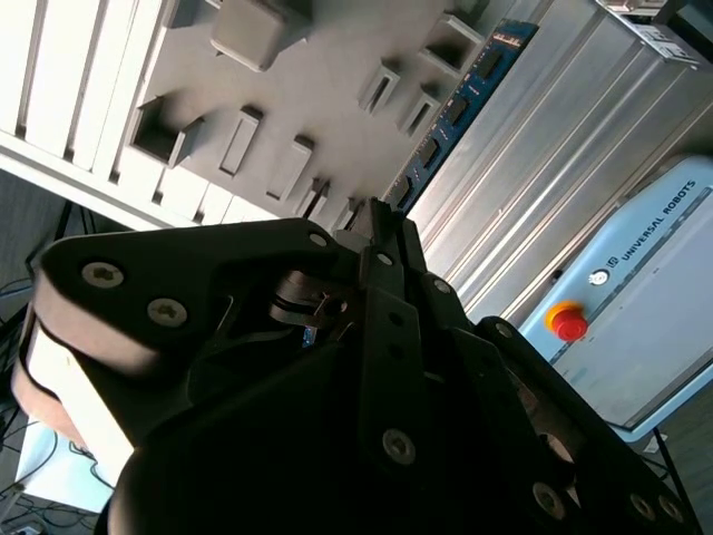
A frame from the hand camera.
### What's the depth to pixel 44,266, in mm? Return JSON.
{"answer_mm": 72}

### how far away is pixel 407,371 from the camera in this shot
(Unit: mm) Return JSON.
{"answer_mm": 85}

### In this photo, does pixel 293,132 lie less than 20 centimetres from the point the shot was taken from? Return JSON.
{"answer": false}

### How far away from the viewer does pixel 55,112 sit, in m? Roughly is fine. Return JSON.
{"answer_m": 0.36}

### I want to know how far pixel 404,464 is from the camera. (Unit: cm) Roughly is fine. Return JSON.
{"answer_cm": 7}

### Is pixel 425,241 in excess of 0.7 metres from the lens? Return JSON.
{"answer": false}

